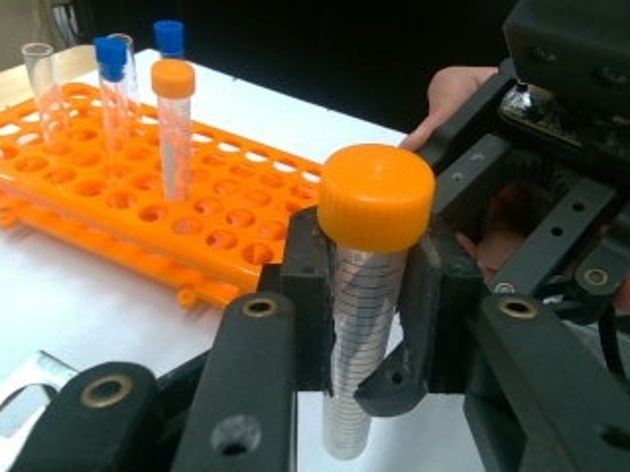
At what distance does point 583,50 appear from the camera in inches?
3.89

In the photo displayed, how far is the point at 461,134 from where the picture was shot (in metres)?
0.141

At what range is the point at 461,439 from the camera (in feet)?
0.737

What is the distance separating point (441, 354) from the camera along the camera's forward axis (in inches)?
3.19

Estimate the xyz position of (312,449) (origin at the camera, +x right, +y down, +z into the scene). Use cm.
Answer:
(-0.1, 10.7, 21.3)

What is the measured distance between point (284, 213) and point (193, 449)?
0.233 meters

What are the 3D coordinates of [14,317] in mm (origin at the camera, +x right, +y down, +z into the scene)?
(-170, 46, 242)

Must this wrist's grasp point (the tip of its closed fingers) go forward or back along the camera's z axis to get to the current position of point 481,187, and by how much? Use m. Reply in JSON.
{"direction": "forward", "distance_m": 0.023}

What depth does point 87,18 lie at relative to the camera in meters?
1.238

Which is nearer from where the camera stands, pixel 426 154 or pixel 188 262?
pixel 426 154

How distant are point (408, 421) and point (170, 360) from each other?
13.4 cm

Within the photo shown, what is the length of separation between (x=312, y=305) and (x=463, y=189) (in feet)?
0.245

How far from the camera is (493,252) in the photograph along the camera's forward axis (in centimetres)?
17.2

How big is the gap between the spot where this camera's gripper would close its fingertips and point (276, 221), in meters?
0.154

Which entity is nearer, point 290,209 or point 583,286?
point 583,286

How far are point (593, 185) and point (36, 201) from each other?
11.04 inches

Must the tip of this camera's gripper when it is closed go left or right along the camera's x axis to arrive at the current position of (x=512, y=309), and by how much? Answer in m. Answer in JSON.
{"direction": "right", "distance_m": 0.023}

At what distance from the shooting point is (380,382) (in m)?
0.103

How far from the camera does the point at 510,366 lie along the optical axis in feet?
0.195

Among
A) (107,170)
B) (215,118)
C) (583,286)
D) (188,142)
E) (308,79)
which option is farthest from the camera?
(308,79)

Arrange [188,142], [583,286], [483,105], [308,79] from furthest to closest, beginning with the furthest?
[308,79] → [188,142] → [483,105] → [583,286]

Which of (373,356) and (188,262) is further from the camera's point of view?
(188,262)

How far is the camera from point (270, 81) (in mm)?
1179

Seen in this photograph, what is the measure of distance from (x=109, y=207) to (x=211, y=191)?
0.197ft

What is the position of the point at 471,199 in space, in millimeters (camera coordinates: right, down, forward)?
(50, -12, 135)

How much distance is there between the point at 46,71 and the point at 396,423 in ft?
0.899

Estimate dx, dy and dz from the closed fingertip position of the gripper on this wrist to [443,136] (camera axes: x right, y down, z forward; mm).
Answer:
(32, -35, 31)
